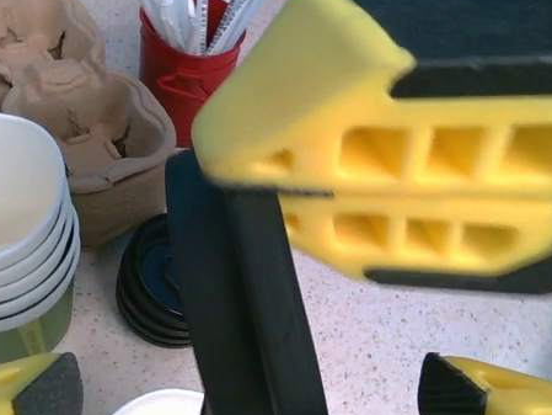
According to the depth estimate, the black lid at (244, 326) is eight centimetres from the camera.
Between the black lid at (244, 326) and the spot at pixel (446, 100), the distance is five centimetres.
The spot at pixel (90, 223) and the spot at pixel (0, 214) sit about eight centimetres from each other.
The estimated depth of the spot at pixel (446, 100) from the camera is seven centimetres.
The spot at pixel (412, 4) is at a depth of seven centimetres.
